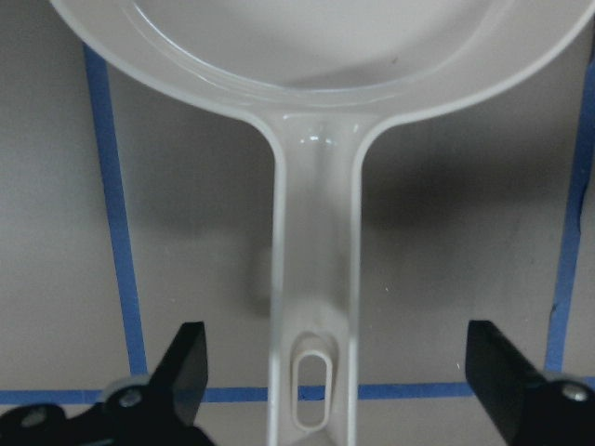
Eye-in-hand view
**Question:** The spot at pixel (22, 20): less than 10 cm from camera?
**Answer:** no

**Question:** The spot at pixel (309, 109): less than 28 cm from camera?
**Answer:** yes

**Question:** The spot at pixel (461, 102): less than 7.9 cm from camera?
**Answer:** no

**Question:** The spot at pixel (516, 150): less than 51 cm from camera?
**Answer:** yes

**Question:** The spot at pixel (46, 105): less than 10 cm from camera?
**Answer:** no

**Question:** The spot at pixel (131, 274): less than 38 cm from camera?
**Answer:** yes

